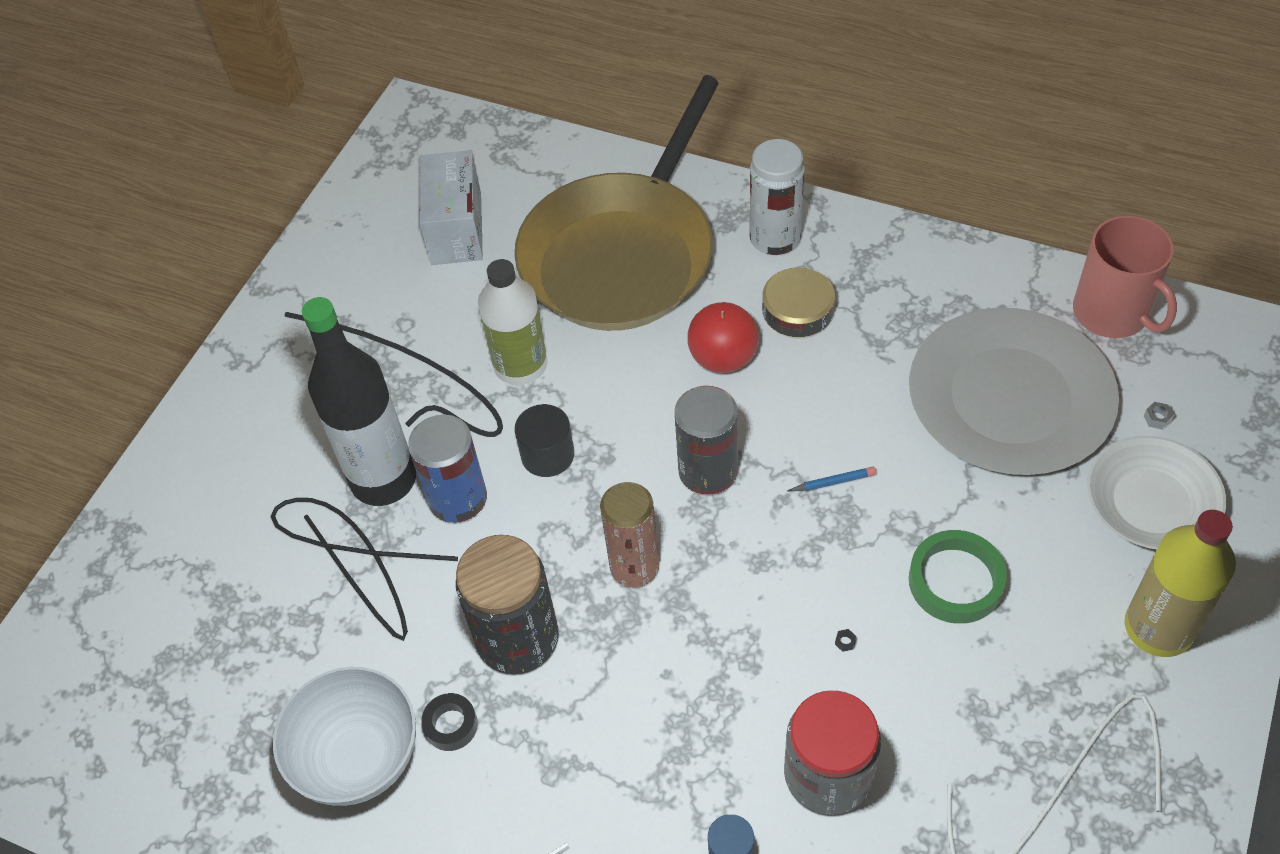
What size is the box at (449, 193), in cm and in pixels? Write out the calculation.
Real size ~ 13.7 cm
Opposite edges: (447, 152), (453, 262)
Size in the image = sqrt((453 - 447)**2 + (262 - 152)**2) = 110 px
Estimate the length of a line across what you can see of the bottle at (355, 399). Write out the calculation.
Real size ~ 7.3 cm
Opposite edges: (318, 413), (386, 388)
Size in the image = sqrt((386 - 318)**2 + (413 - 388)**2) = 72 px
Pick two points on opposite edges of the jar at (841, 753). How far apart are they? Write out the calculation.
Real size ~ 8.3 cm
Opposite edges: (786, 743), (877, 761)
Size in the image = sqrt((877 - 786)**2 + (761 - 743)**2) = 93 px
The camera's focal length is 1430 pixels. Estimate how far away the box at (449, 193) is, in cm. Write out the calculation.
Distance from the camera = focal length * real size / size in the image = 1430 * 13.7 / 110 = 178.1 cm
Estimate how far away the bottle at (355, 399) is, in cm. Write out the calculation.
Distance from the camera = focal length * real size / size in the image = 1430 * 7.3 / 72 = 145.0 cm
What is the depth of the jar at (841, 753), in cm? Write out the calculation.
Distance from the camera = focal length * real size / size in the image = 1430 * 8.3 / 93 = 127.6 cm
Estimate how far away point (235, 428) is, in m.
1.659
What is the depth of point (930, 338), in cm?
165.1
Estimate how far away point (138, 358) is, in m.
2.513
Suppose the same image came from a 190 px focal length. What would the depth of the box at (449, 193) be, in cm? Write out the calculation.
Distance from the camera = focal length * real size / size in the image = 190 * 13.7 / 110 = 23.7 cm
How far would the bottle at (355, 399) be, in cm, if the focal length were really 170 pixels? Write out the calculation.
Distance from the camera = focal length * real size / size in the image = 170 * 7.3 / 72 = 17.2 cm
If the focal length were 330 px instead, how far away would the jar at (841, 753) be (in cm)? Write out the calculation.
Distance from the camera = focal length * real size / size in the image = 330 * 8.3 / 93 = 29.5 cm
